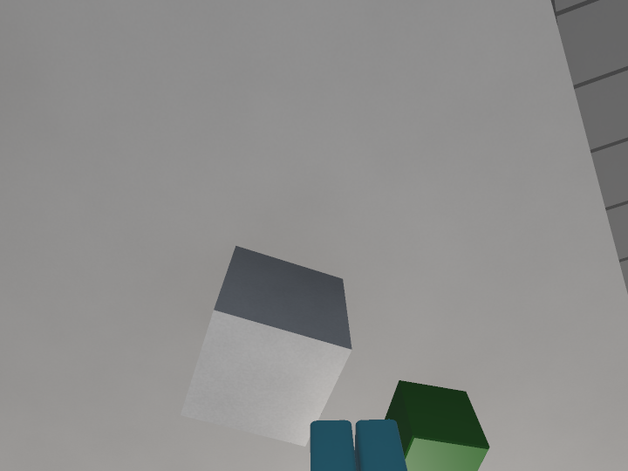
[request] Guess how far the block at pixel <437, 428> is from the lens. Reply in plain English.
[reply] 6.3 in or so.
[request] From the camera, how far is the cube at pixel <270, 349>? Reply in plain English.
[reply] 4.9 in.
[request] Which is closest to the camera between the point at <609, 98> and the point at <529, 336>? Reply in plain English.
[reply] Closer: the point at <609, 98>
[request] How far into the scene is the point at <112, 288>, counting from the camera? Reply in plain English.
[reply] I'd say 6.4 in.
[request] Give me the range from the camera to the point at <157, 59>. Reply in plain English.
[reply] Maybe 5.2 in.
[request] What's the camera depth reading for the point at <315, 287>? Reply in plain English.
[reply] That's 5.9 in.
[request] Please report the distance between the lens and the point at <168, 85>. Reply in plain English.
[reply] It's 5.3 in away.
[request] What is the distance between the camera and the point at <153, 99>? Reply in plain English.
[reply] Its depth is about 5.3 in.
